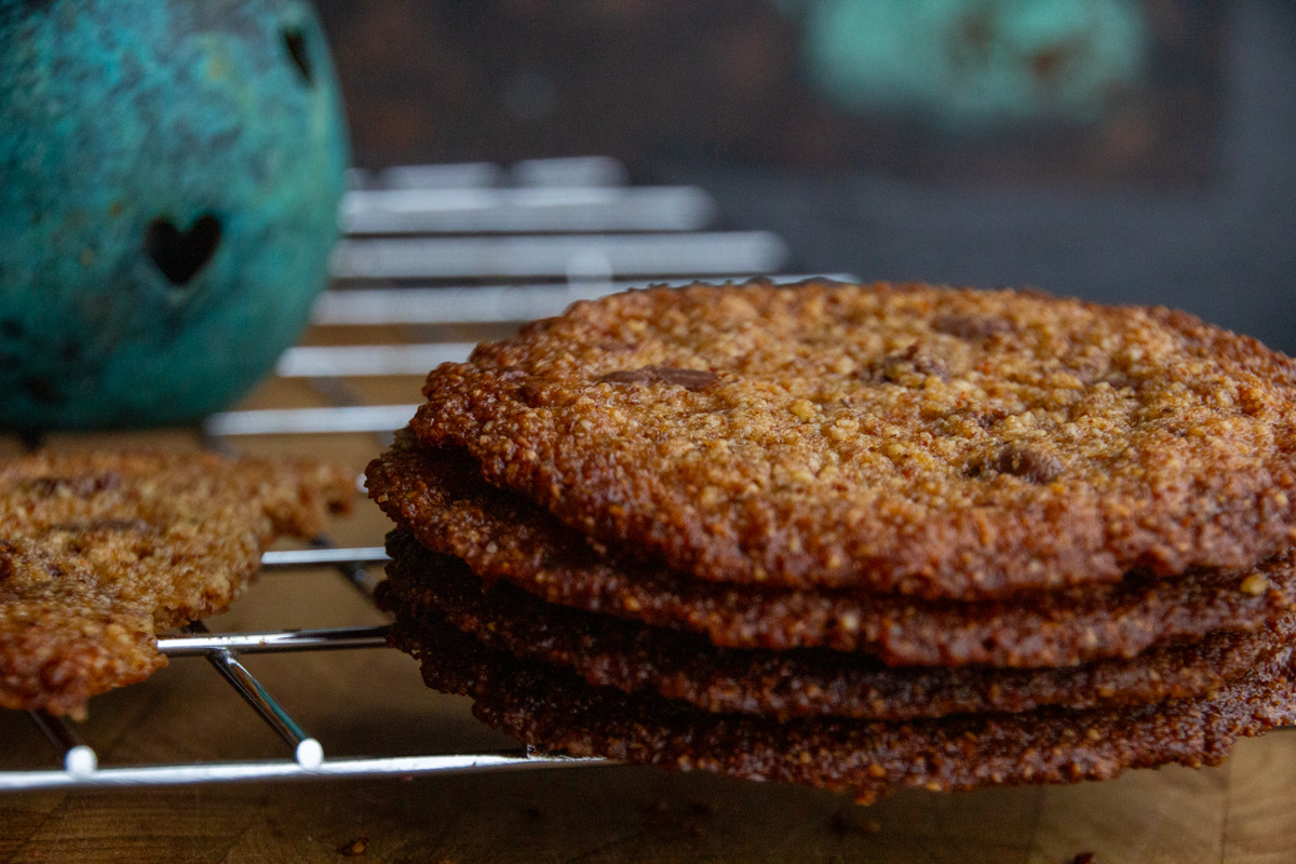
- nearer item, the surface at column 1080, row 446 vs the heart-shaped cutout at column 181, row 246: the surface at column 1080, row 446
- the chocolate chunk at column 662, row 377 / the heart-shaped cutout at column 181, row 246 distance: 3 in
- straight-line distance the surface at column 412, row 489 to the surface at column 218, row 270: 3 in
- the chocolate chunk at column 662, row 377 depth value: 7 in
